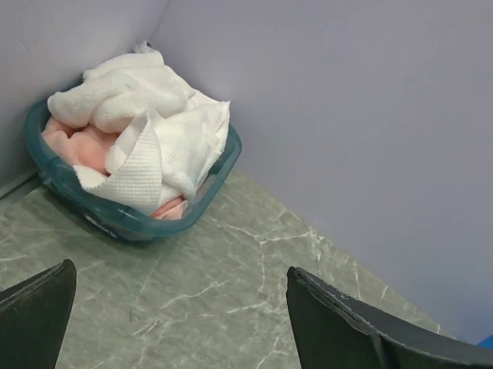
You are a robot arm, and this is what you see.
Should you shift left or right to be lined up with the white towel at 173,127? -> left
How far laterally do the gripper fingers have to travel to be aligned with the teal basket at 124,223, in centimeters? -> left by 8
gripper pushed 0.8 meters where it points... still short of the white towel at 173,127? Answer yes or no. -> no
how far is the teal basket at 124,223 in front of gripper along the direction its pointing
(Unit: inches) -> 8
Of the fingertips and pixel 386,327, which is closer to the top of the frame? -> the fingertips
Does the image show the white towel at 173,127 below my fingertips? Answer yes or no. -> no
